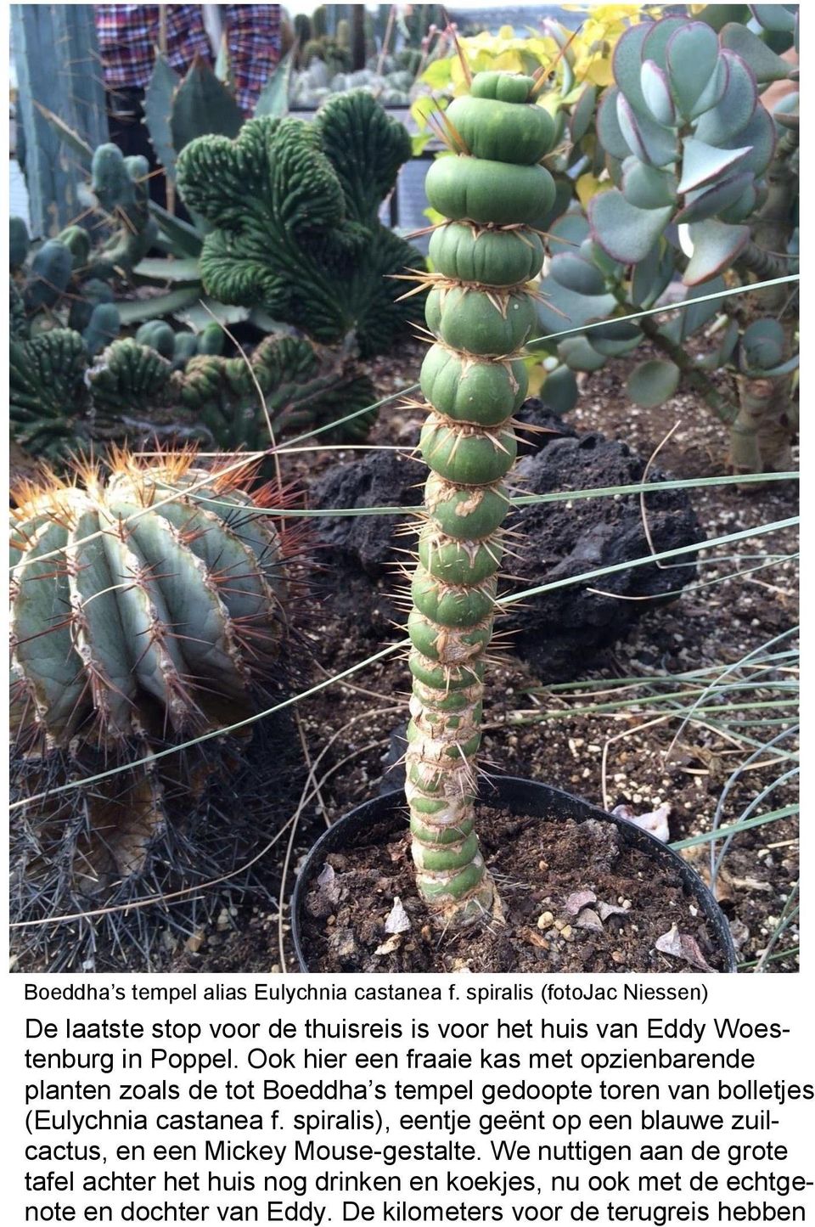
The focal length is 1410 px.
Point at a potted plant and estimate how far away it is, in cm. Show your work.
Position in the image: (464, 636)
Endpoints: (476, 77), (482, 967)
Span in pixels = sqrt((482 - 476)^2 + (967 - 77)^2) = 890 px
True span: about 31.7 cm
Distance from the camera = focal length * true span / span in pixels = 1410 * 31.7 / 890 = 50.2 cm
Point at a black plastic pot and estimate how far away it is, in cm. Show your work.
Position in the image: (515, 802)
Endpoints: (321, 838), (704, 882)
Span in pixels = sqrt((704 - 321)^2 + (882 - 838)^2) = 386 px
True span: about 16.1 cm
Distance from the camera = focal length * true span / span in pixels = 1410 * 16.1 / 386 = 58.8 cm
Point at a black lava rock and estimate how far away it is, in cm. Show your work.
Position in the image: (537, 543)
Endpoints: (321, 540), (699, 540)
Span in pixels = 699 - 321 = 378 px
True span: about 18.7 cm
Distance from the camera = focal length * true span / span in pixels = 1410 * 18.7 / 378 = 69.8 cm
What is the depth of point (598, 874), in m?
0.560
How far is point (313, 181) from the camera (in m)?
0.837
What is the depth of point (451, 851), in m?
0.531
